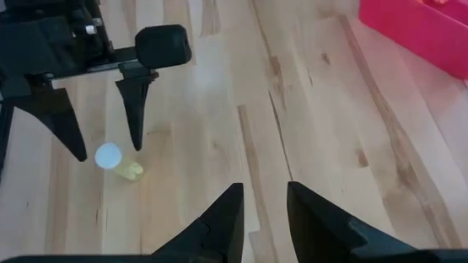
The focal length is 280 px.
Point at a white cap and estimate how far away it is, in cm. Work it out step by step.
Position in the image: (108, 156)
Edge pixels: (99, 165), (117, 146)
Apparent span = sqrt((117 - 99)^2 + (165 - 146)^2) = 26 px
Physical span: about 2.5 cm
Distance = focal length * physical span / apparent span = 280 * 2.5 / 26 = 26.9 cm
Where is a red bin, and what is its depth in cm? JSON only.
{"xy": [433, 29], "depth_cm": 30.5}
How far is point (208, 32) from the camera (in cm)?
40.4
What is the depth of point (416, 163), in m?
0.297
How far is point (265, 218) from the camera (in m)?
0.294
